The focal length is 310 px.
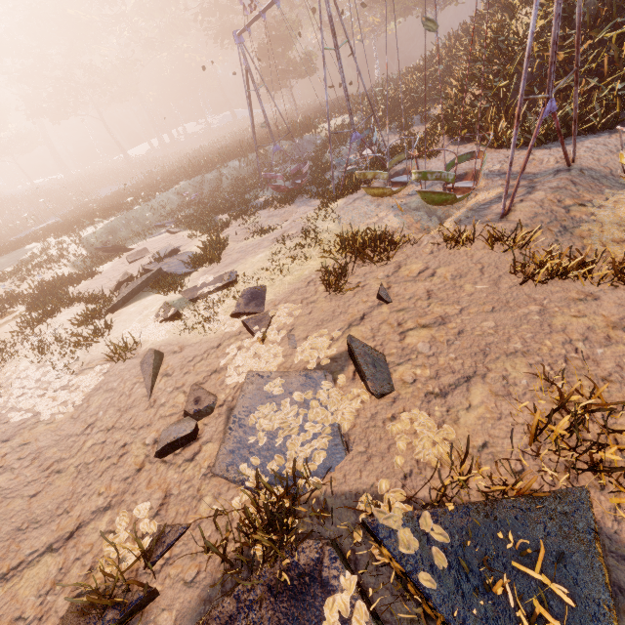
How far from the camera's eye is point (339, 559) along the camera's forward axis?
8.86 ft

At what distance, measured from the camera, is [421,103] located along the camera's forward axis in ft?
66.1

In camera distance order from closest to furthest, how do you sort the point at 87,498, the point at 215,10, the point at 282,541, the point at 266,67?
the point at 282,541
the point at 87,498
the point at 266,67
the point at 215,10

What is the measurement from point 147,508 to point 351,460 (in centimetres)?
258

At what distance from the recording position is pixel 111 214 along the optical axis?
18594mm

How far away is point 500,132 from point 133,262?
14.5 m

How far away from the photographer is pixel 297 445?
3844mm

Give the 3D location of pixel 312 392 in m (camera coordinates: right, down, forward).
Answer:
(0.01, 1.12, 4.39)

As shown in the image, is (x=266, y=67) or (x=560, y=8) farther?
(x=266, y=67)

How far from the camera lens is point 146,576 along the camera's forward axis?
326 centimetres

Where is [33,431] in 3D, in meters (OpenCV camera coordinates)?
(-5.01, 2.13, 5.61)

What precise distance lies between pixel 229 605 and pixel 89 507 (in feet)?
8.61

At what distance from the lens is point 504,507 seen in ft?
8.39

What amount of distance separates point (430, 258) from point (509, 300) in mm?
1946

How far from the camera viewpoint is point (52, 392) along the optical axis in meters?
6.57

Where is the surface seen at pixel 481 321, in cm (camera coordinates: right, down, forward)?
(249, 14, 460)

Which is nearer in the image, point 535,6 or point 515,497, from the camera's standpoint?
point 515,497

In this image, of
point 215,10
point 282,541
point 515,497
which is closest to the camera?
point 515,497

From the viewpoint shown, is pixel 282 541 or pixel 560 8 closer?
pixel 282 541

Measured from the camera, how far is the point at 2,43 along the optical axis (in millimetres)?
40531

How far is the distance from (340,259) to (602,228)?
204 inches

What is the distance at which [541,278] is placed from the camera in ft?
16.1

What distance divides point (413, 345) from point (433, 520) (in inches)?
98.9
